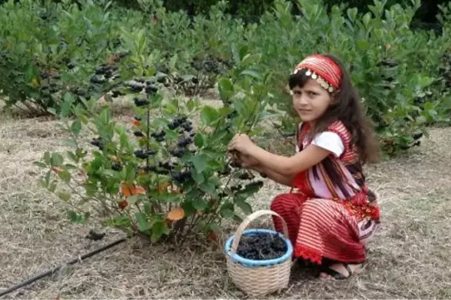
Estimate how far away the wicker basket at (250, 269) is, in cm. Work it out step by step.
Opposite edges: (259, 210), (259, 296)
True size ~ 30.2 cm
Size in pixels = 296 - 210 = 86 px
Focal length ~ 690 px
Distance from the camera = focal length * true size / size in pixels = 690 * 30.2 / 86 = 242.3 cm
